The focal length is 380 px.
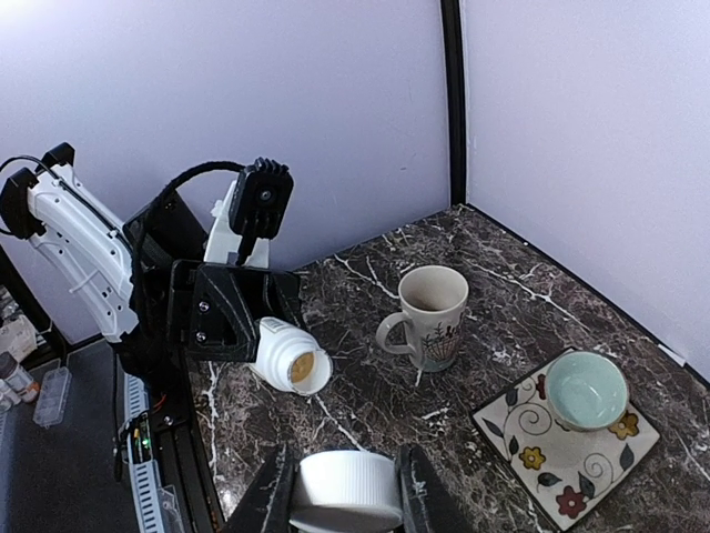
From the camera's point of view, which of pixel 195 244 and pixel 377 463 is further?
pixel 195 244

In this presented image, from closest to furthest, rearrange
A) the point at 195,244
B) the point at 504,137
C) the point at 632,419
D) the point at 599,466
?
the point at 195,244
the point at 599,466
the point at 632,419
the point at 504,137

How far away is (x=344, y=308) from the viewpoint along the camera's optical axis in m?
0.678

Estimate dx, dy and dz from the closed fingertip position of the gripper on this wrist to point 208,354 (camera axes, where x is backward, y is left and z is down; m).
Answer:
(-0.138, 0.089, 0.005)

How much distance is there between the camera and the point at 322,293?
2.349ft

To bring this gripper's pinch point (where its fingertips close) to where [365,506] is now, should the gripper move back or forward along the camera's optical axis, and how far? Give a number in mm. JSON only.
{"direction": "back", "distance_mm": 23}

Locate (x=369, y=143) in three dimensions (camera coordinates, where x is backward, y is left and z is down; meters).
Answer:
(-0.776, -0.054, -0.262)

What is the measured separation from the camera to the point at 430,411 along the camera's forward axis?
49.3 cm

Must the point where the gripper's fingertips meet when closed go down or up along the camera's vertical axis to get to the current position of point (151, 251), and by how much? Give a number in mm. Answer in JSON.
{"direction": "up", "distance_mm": 66}

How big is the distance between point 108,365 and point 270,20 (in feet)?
2.326

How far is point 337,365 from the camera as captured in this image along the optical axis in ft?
1.906

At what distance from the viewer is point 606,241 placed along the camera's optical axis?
56.9cm

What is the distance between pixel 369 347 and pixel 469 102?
582mm

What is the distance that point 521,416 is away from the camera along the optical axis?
1.465 ft

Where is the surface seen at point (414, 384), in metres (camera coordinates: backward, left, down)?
(-0.532, -0.102, 0.171)

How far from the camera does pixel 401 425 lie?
482 mm

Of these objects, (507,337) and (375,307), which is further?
(375,307)

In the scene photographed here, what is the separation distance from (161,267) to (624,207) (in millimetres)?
666

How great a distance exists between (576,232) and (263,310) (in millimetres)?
629

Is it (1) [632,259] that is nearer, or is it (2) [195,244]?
(2) [195,244]

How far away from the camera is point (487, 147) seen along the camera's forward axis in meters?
0.781

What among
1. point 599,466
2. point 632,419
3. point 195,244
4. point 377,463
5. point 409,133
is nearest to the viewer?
point 377,463

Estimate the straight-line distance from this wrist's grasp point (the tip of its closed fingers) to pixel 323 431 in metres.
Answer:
0.437

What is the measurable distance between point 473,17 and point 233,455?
90.3cm

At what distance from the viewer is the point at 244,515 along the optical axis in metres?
0.061

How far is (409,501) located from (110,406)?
67.0cm

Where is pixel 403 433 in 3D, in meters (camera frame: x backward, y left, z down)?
(-0.472, -0.078, 0.222)
